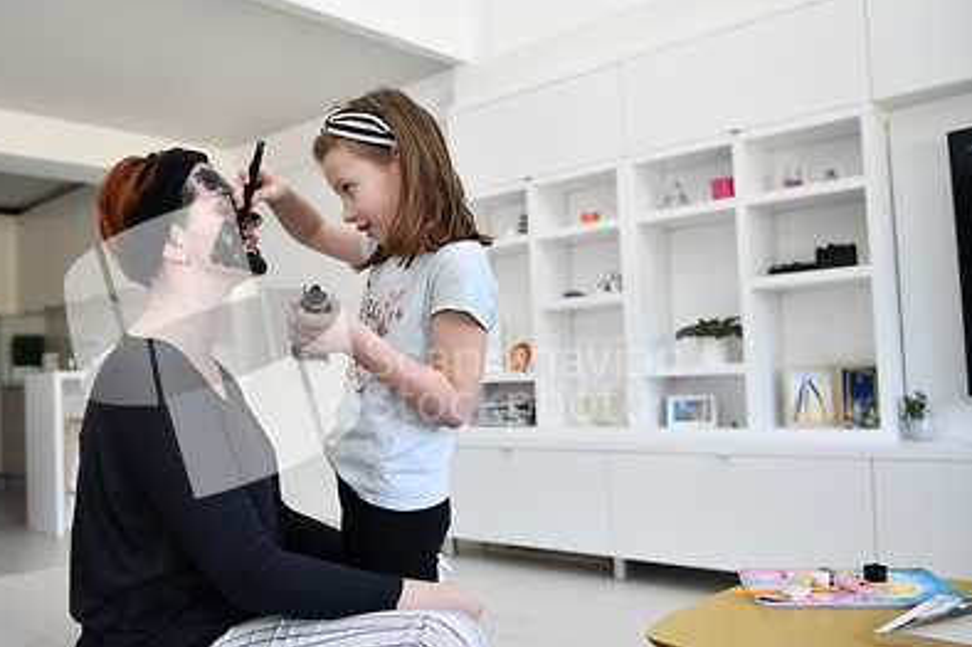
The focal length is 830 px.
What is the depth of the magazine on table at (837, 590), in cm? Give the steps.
Edges: (744, 587), (953, 587)
True span ~ 37.0 cm
Span in the image = 953 - 744 = 209 px
Distance from the camera = focal length * true span / span in the image = 830 * 37.0 / 209 = 146.9 cm
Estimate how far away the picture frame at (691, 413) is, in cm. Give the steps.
Edges: (666, 411), (716, 411)
True span ~ 22.0 cm
Span in the image = 716 - 666 = 50 px
Distance from the camera = focal length * true span / span in the image = 830 * 22.0 / 50 = 365.2 cm
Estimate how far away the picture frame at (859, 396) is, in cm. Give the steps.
Edges: (859, 364), (860, 427)
True span ~ 24.2 cm
Span in the image = sqrt((860 - 859)**2 + (427 - 364)**2) = 63 px
Distance from the camera = focal length * true span / span in the image = 830 * 24.2 / 63 = 318.8 cm
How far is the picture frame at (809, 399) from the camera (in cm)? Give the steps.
Edges: (812, 367), (812, 425)
True span ~ 23.1 cm
Span in the image = 425 - 367 = 58 px
Distance from the camera = focal length * true span / span in the image = 830 * 23.1 / 58 = 330.6 cm
